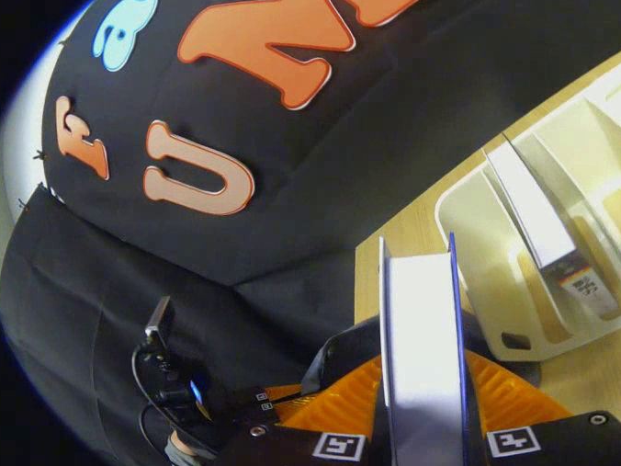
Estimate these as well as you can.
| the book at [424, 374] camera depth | 10.4 cm |
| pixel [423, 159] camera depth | 61.0 cm |
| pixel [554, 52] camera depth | 30.8 cm |
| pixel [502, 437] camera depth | 5.0 cm |
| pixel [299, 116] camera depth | 53.6 cm |
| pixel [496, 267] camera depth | 34.7 cm |
